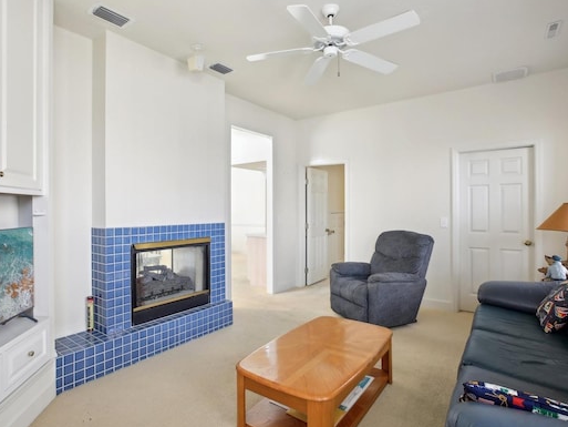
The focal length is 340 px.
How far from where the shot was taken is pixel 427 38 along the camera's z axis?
9.45ft

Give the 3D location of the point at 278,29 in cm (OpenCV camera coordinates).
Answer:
(-5, -145, 269)

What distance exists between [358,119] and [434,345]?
122 inches

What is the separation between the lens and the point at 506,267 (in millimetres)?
4003

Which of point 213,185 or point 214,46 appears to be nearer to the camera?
point 214,46

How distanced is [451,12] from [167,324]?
3337 millimetres

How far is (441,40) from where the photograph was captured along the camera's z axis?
115 inches

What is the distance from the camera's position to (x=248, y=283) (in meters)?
5.65

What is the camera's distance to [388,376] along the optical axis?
242cm

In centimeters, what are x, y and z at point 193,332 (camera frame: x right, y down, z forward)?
(-87, 113, 318)

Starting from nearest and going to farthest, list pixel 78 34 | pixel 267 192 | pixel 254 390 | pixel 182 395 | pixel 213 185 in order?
pixel 254 390, pixel 182 395, pixel 78 34, pixel 213 185, pixel 267 192

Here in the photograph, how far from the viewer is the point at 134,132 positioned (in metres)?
2.87

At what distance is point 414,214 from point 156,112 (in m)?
3.33

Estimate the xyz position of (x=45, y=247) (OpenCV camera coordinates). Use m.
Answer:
(-1.56, 0.23, 2.14)

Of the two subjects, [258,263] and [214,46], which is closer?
[214,46]

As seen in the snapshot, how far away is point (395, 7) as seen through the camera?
2.43 metres

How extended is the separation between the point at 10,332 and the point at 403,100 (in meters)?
4.62

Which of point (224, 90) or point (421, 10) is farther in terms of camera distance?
point (224, 90)

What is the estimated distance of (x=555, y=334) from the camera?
2179 mm

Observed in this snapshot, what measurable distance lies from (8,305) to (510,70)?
4714mm

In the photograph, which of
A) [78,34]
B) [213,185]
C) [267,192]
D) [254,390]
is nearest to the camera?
[254,390]

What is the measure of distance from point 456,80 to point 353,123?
142cm

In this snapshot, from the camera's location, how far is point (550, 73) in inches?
144
